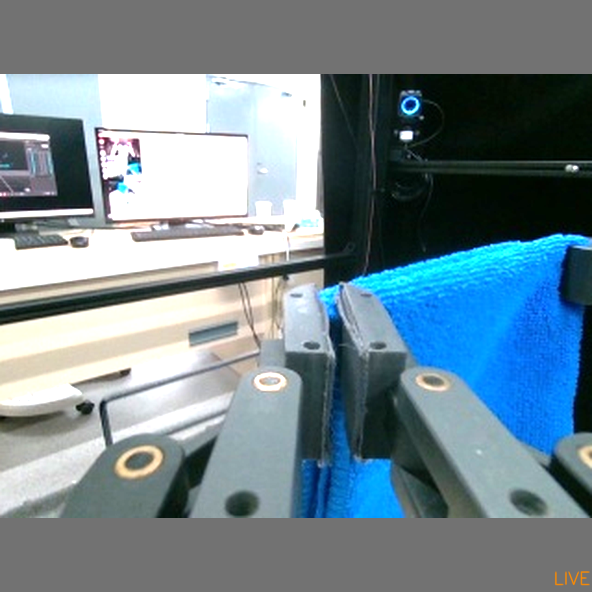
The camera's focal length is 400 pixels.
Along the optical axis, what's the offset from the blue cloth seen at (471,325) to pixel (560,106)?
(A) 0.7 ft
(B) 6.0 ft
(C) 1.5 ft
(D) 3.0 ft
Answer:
(D) 3.0 ft
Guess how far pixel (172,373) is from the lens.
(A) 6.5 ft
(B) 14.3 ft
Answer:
(A) 6.5 ft
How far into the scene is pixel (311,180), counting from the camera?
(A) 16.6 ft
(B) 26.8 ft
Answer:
(A) 16.6 ft
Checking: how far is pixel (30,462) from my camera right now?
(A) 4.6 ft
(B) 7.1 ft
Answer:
(A) 4.6 ft
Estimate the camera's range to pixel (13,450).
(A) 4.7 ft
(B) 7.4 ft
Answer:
(A) 4.7 ft
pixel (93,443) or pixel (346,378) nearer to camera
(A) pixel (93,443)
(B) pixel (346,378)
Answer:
(B) pixel (346,378)
